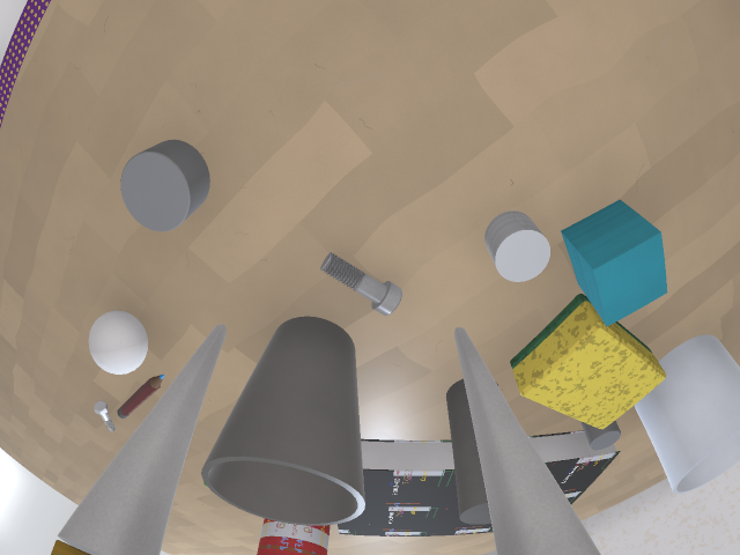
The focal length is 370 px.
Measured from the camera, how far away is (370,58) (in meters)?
0.127

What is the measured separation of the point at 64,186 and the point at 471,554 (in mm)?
649

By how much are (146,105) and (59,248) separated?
0.398 feet

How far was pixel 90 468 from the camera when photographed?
1.241 ft

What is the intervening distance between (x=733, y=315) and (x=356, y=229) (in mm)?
289

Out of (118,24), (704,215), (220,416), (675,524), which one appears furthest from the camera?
(675,524)

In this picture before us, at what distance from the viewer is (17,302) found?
0.209 m

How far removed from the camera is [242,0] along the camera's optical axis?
11.3cm

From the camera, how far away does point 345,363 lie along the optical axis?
0.177m

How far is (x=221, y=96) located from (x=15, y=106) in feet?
0.475

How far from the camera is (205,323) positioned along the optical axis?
0.203 m

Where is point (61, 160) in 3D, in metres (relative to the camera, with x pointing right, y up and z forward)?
(-0.170, 0.065, 0.148)

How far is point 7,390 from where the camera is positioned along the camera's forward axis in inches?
11.70

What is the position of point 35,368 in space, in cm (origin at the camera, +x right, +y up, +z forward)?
(-33.4, -9.1, 25.6)

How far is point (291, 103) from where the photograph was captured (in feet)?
0.450

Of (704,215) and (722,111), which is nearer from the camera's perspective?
(722,111)
